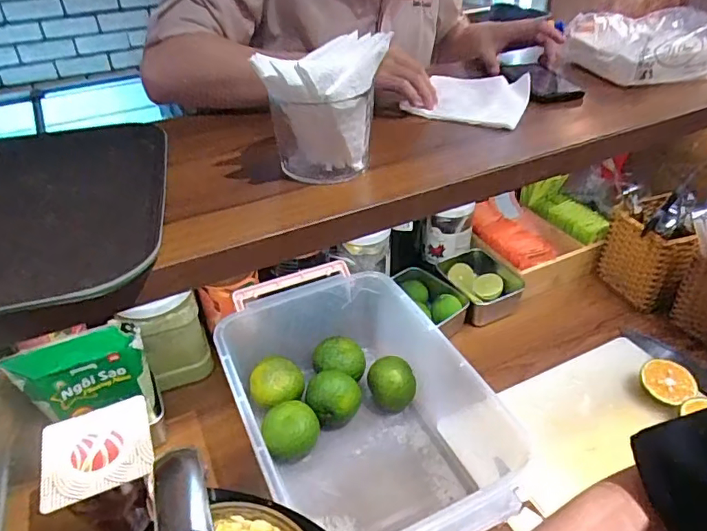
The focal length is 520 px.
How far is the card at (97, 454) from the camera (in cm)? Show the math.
Edges: (40, 471), (151, 435)
True size ≈ 11.5 cm
Size in pixels = √((151 − 40)² + (471 − 435)²) = 117 px
Distance from the camera = focal length × true size / size in pixels = 520 × 11.5 / 117 = 51.1 cm
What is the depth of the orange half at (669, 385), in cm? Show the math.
Edges: (640, 382), (696, 382)
True size ≈ 7.6 cm
Size in pixels = 696 − 640 = 56 px
Distance from the camera = focal length × true size / size in pixels = 520 × 7.6 / 56 = 70.6 cm
